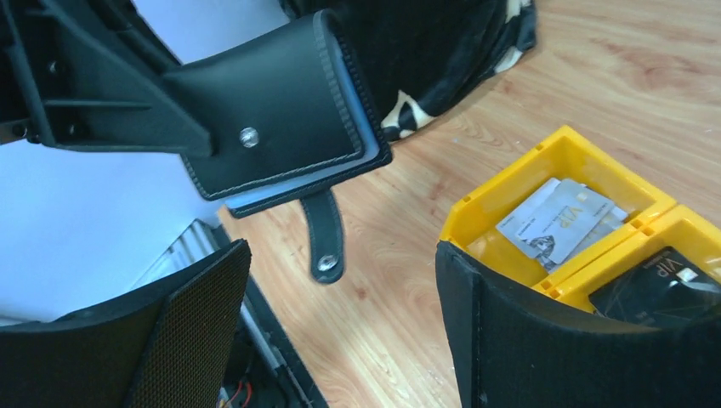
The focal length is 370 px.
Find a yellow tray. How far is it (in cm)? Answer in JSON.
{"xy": [564, 157], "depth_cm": 38.2}
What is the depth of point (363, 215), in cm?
52.9
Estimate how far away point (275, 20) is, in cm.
60.1
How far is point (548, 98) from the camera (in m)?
0.48
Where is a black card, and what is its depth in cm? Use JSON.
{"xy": [664, 292], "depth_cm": 30.9}
